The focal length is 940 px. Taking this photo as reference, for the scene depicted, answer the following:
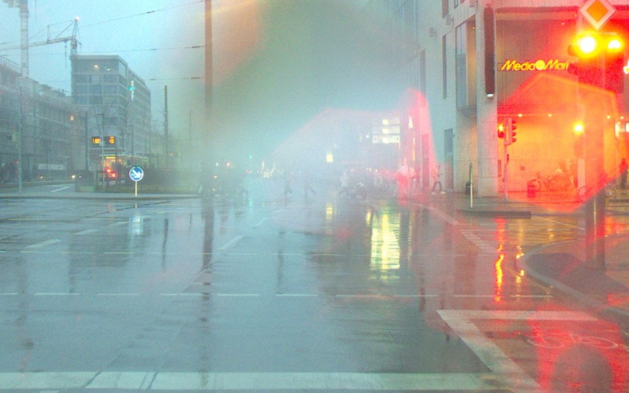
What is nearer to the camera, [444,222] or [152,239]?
[152,239]

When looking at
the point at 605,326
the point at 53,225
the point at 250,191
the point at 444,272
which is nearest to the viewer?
the point at 605,326

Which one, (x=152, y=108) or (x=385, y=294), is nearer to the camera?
(x=152, y=108)

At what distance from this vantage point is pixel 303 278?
60091mm

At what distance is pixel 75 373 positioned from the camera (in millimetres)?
6932

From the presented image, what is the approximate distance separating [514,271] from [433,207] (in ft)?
151

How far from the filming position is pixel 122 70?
4182 cm

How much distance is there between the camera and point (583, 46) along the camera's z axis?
48.0 meters

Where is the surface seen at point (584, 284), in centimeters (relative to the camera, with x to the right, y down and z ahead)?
(347, 107, 1207)

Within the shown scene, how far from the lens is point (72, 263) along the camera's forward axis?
41.5 meters

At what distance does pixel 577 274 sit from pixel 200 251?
30.8m

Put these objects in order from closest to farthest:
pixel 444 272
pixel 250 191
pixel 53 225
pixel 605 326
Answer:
1. pixel 605 326
2. pixel 53 225
3. pixel 250 191
4. pixel 444 272

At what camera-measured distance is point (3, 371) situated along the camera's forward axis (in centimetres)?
688

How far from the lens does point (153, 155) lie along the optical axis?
42.4m

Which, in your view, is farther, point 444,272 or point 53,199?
point 444,272

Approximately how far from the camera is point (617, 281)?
1223 centimetres

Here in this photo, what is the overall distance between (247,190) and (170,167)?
5.85 metres

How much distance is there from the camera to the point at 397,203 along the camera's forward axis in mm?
59893

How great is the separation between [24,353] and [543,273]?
816 centimetres

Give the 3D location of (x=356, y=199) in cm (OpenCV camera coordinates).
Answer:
(268, 18, 6008)

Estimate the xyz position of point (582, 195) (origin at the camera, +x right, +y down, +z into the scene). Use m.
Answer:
(13.80, -0.07, 48.21)

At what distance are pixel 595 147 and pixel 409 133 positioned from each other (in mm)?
14384

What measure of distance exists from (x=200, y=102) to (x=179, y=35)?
9.98 ft
